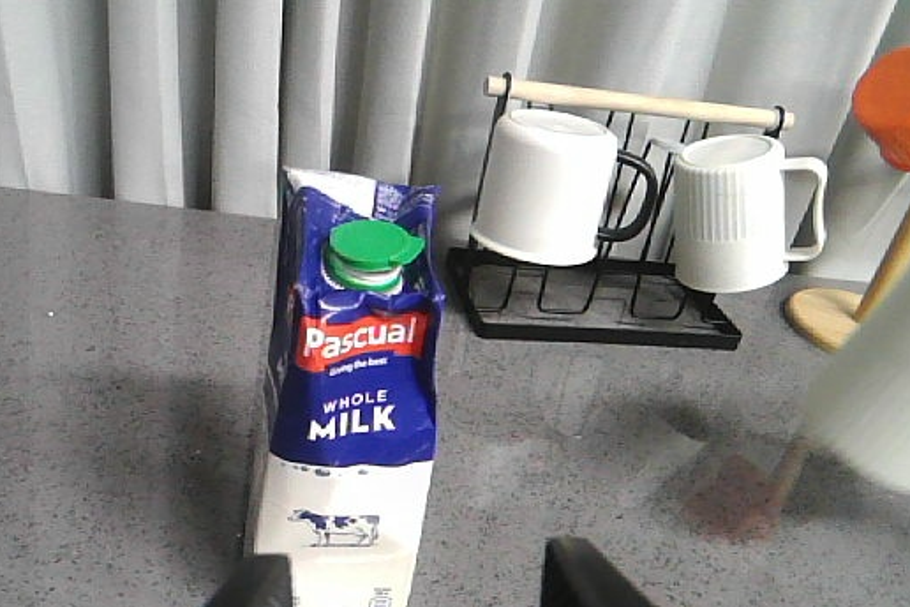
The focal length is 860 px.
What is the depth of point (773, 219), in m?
0.633
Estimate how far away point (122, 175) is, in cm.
75.4
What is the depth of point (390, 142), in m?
0.769
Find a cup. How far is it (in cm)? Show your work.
Location: (552, 157)
Edges: (552, 265), (586, 119)
Size in the image = √((586 - 552)² + (265 - 119)²) = 150 px
True size ≈ 10.3 cm
Depth = focal length · true size / size in the image = 860 · 10.3 / 150 = 59.1 cm
